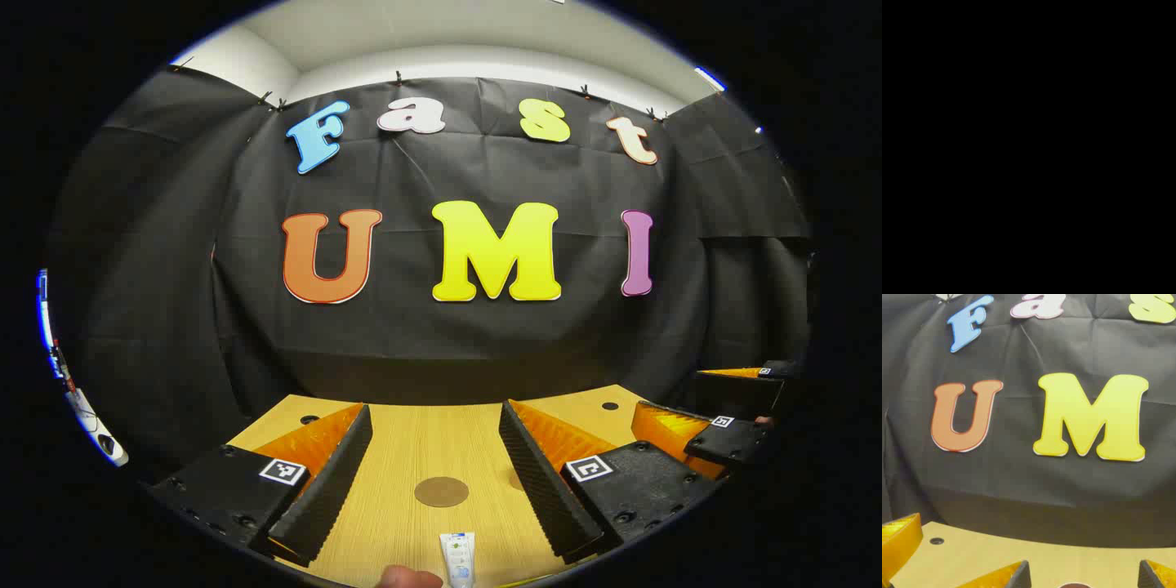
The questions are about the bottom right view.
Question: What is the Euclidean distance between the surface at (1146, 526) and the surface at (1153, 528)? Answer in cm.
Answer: Best guess: 3.3 cm.

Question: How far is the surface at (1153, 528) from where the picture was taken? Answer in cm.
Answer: Looks like 59.6 cm.

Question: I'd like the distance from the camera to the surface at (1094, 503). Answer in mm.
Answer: It's 643 mm away.

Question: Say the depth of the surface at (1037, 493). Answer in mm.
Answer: It's about 697 mm away.

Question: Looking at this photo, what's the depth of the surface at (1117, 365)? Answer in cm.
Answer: Estimated at 68.3 cm.

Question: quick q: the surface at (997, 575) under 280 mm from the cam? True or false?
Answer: True.

